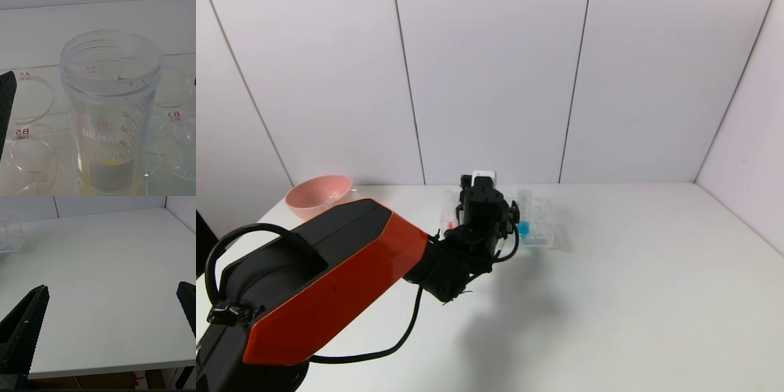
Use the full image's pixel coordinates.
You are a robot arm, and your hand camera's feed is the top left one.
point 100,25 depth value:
26.3 centimetres.
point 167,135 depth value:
18.9 centimetres.
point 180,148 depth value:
18.4 centimetres.
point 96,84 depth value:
20.9 centimetres.
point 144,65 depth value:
22.9 centimetres.
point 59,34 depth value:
25.2 centimetres.
